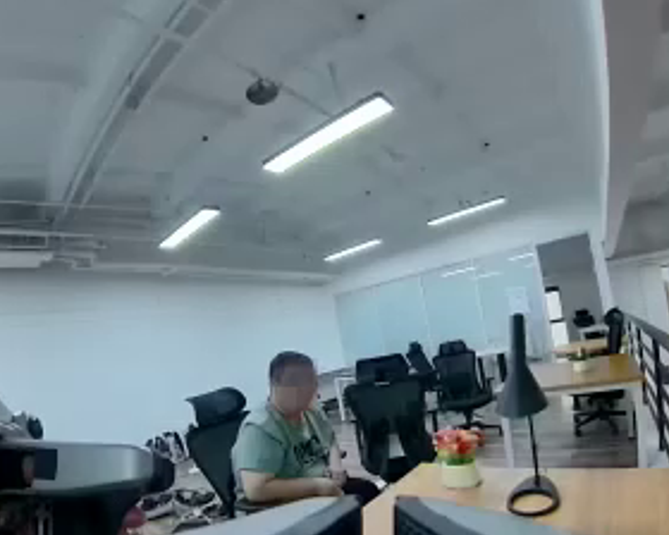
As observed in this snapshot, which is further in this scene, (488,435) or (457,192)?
(457,192)

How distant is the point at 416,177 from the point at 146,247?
4.148 m

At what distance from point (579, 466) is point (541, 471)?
6.153ft

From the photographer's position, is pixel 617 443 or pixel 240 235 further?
pixel 240 235

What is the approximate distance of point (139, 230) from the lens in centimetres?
482.9

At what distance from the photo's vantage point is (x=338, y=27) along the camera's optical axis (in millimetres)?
2671

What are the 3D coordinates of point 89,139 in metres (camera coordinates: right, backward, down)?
(-2.266, -3.061, -1.229)

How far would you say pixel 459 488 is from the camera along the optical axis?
943 mm

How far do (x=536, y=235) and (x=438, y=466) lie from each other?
514.3cm

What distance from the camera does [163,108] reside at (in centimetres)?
320.2

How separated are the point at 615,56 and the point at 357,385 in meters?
2.121

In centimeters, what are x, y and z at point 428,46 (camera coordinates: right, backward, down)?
(77.7, -294.8, -198.2)

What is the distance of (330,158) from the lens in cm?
475.0

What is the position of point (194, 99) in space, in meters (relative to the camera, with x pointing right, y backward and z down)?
(-1.289, -3.192, -1.557)

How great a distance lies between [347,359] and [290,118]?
14.084ft

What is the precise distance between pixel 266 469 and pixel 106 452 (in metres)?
1.181

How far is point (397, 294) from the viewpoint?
6277 mm

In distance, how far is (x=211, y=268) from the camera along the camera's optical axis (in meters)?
5.681

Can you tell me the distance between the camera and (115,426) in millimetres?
4174

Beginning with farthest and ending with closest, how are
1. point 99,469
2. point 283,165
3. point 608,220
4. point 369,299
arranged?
point 369,299
point 608,220
point 283,165
point 99,469

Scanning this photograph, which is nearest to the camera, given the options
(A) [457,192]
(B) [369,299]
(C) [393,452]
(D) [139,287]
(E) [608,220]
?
(C) [393,452]

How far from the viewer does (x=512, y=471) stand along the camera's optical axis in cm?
96.8

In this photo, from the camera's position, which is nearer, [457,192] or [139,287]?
[139,287]
